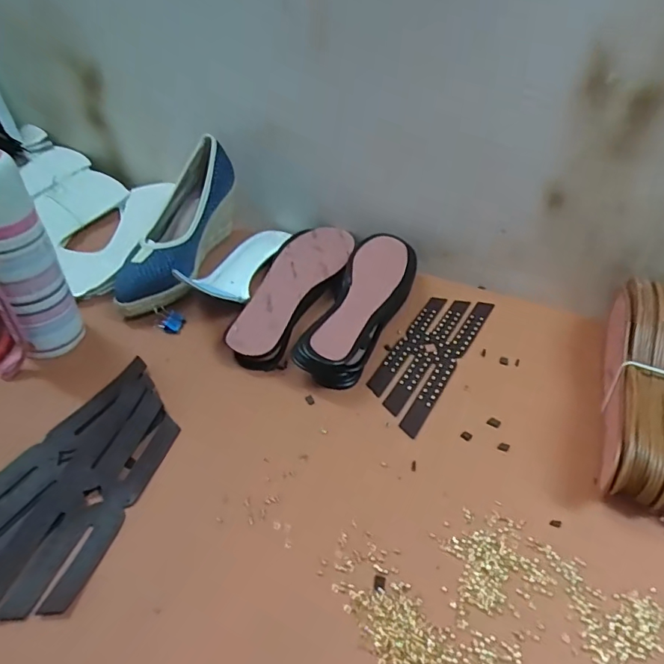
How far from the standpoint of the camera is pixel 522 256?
23.16 inches

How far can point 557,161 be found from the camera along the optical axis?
51.9 cm

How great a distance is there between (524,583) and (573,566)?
0.043 metres

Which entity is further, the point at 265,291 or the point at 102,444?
the point at 265,291

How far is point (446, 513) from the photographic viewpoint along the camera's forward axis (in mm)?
414

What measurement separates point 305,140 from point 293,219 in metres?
0.106

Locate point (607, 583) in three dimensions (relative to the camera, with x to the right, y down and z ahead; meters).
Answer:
(0.206, 0.188, 0.376)

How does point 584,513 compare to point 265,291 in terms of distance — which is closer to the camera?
point 584,513

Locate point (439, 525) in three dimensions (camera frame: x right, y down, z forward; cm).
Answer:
(8.7, 15.7, 40.7)

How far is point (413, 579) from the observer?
14.80 inches

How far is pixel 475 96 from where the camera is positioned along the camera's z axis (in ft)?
1.671

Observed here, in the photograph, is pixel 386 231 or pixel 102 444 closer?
pixel 102 444

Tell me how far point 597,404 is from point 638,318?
9.1 cm

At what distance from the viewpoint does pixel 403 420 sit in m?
0.475

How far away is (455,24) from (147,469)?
0.494 m

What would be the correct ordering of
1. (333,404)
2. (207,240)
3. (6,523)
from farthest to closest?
1. (207,240)
2. (333,404)
3. (6,523)

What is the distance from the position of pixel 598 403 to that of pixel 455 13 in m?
0.396

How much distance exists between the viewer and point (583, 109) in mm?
475

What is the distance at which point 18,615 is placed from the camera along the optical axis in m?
0.350

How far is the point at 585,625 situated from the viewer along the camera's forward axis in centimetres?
35.5

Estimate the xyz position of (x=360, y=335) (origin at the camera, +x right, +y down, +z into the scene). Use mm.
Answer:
(28, 3, 496)

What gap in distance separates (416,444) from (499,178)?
308 mm

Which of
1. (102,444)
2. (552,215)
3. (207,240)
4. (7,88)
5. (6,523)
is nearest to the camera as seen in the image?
(6,523)
